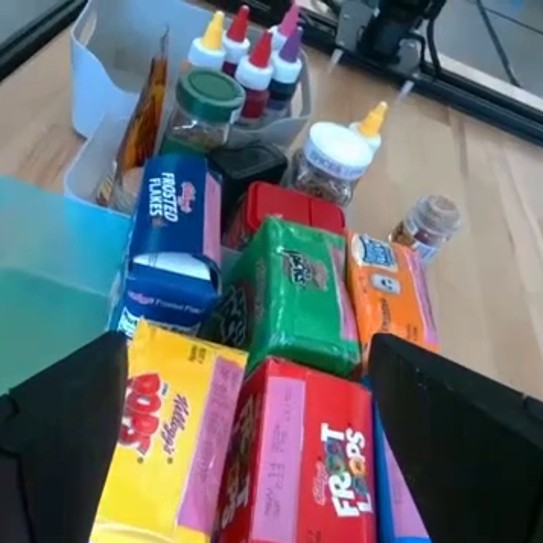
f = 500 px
The gripper-frame move from the fingertips to the green-lidded jar at pixel <207, 107> is 1 centimetre to the left, 4 centimetres up and 23 centimetres forward.
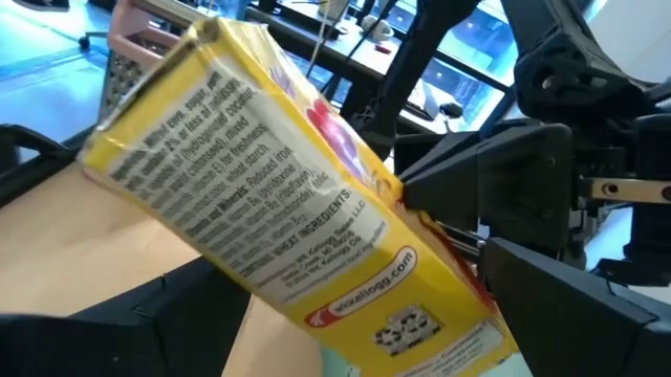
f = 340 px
The gripper-frame move from the fingertips to the yellow cereal carton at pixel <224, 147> is 3 centimetres to the left, 4 centimetres up and 3 centimetres back.
